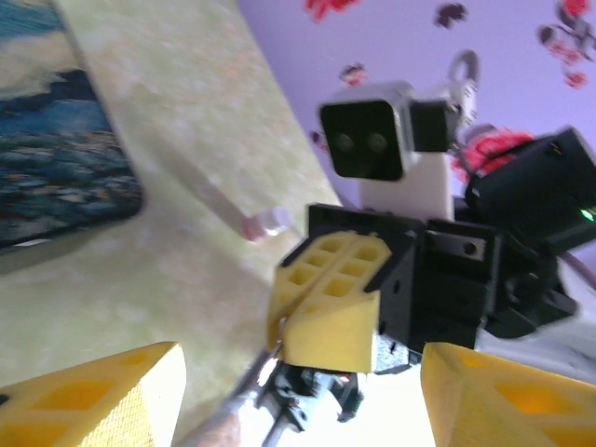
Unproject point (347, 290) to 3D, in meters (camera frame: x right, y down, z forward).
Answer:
(0.020, 0.026, 0.144)

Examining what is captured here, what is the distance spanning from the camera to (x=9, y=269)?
9.06 inches

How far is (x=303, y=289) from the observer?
14.7 cm

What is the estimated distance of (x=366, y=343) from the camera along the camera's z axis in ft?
0.450

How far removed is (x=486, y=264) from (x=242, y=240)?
0.283 meters

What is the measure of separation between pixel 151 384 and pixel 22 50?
21.0 cm

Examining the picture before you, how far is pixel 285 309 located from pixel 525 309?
0.653 ft

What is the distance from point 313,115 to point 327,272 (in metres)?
0.560

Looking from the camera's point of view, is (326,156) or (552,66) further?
(326,156)

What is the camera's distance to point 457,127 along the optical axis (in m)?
0.165

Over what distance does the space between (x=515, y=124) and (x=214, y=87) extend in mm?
446

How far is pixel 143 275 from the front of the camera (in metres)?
0.301

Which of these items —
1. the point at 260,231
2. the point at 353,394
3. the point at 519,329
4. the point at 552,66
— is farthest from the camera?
the point at 552,66

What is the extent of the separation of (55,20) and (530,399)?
28.4cm

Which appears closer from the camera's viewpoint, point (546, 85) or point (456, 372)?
point (456, 372)

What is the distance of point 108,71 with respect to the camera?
341mm

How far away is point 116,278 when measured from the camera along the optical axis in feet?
0.928

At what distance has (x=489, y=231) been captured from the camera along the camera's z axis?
0.544ft

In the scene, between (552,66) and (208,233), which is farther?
(552,66)

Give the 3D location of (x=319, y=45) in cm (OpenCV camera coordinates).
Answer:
(3.7, -30.2, 61.8)

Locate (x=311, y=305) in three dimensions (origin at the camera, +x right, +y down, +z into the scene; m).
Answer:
(0.005, 0.031, 0.138)

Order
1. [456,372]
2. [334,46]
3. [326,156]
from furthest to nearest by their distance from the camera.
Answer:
[326,156]
[334,46]
[456,372]

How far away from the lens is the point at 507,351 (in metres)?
0.435
